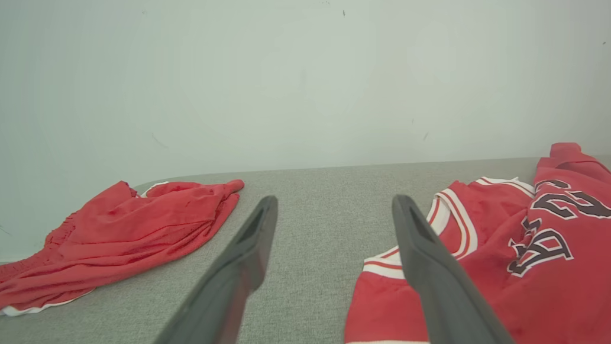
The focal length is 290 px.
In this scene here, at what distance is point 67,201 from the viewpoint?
2.259 ft

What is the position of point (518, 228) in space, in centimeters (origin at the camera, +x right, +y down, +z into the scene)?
(20.1, 5.3, 24.8)

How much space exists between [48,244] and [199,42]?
41.6cm

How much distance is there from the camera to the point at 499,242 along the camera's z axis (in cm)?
23.2

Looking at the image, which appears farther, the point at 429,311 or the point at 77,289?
the point at 77,289

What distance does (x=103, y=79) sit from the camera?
1.959ft

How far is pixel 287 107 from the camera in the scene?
617 millimetres

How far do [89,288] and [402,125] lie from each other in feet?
1.936

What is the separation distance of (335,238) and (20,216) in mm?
813

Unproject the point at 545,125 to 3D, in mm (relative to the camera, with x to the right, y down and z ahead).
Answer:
(565, -112, 626)

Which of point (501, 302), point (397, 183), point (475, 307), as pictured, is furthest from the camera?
point (397, 183)

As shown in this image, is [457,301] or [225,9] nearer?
[457,301]

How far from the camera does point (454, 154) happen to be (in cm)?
65.3

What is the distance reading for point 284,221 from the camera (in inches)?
13.25

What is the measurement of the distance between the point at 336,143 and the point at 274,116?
5.71 inches

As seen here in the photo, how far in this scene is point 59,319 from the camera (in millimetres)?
247

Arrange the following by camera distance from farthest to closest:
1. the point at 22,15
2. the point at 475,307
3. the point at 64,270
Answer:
1. the point at 22,15
2. the point at 64,270
3. the point at 475,307

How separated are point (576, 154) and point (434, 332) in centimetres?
45.6

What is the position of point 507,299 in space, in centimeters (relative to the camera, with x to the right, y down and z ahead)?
(14.5, 9.1, 18.5)

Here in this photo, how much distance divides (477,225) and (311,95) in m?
0.419

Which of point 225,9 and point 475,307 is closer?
point 475,307

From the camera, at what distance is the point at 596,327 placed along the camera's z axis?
0.172 meters

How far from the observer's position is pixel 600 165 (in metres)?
0.320
